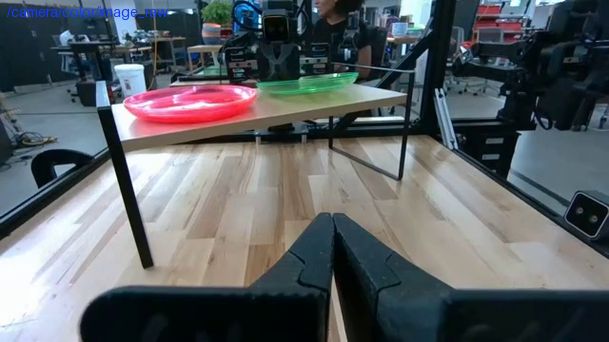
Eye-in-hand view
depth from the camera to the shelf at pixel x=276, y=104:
406 millimetres
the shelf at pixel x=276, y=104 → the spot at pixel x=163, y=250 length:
230 millimetres
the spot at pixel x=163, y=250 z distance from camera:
372 millimetres
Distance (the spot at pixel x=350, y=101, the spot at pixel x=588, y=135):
4248 millimetres
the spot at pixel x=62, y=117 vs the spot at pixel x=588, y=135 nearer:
the spot at pixel x=588, y=135
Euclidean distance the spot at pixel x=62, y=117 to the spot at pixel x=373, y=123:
4918 millimetres
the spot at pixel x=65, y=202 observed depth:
479 millimetres
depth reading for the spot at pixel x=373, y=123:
776 millimetres
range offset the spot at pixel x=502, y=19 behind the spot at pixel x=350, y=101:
4697 millimetres
